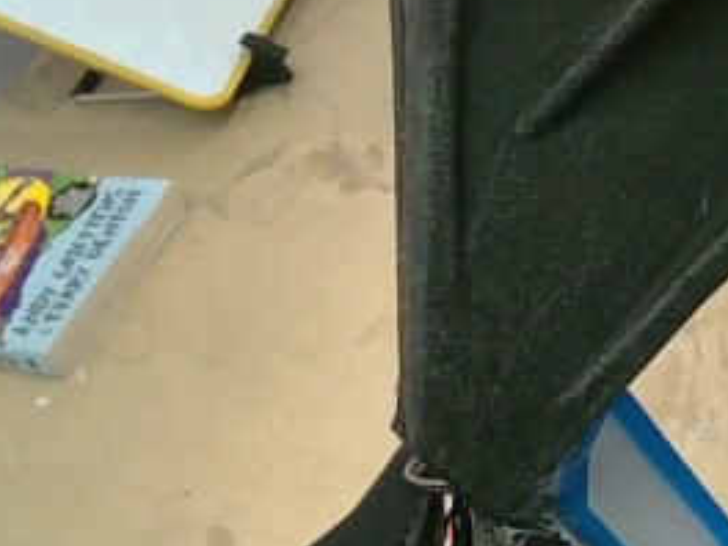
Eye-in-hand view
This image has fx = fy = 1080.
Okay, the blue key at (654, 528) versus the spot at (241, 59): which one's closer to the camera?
The blue key at (654, 528)
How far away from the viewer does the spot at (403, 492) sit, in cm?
Approx. 11.4 centimetres
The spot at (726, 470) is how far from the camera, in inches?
Approx. 16.9 inches
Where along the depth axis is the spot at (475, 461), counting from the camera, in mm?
Approx. 102 millimetres
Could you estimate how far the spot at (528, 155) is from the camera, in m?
Approx. 0.101 metres
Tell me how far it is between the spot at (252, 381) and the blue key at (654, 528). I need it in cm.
Approx. 42.9 centimetres
